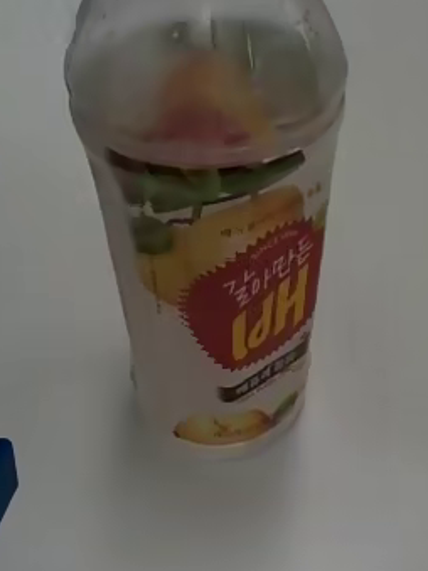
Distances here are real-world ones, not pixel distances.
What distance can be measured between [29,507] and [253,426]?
3.22 inches

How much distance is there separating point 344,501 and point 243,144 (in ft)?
0.479

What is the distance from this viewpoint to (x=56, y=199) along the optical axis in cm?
33.6

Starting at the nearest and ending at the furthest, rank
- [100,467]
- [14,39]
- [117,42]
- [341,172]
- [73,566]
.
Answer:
[117,42]
[73,566]
[100,467]
[341,172]
[14,39]

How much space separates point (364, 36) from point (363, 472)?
12.37 inches

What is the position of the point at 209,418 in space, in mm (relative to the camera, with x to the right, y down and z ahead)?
(-1, 44, 221)

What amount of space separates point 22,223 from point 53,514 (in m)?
0.149

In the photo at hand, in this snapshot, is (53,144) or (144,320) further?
(53,144)

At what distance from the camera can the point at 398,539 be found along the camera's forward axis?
0.222 meters

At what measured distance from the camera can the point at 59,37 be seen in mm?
438

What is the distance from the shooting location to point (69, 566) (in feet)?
0.723

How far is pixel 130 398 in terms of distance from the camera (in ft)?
0.856

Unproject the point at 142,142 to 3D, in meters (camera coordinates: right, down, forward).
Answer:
(-0.015, -0.030, 0.138)

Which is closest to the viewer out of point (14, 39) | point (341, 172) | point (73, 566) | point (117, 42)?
point (117, 42)

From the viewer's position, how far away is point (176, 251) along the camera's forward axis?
161mm

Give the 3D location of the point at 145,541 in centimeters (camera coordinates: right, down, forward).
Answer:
(-2.3, 8.5, 22.5)

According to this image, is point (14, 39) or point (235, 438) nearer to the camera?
point (235, 438)

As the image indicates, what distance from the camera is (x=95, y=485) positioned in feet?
0.781

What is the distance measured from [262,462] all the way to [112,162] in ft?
0.450

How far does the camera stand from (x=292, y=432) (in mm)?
249

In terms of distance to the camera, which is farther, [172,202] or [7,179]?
[7,179]

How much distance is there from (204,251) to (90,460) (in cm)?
11.9

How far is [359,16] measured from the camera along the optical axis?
45.6 centimetres
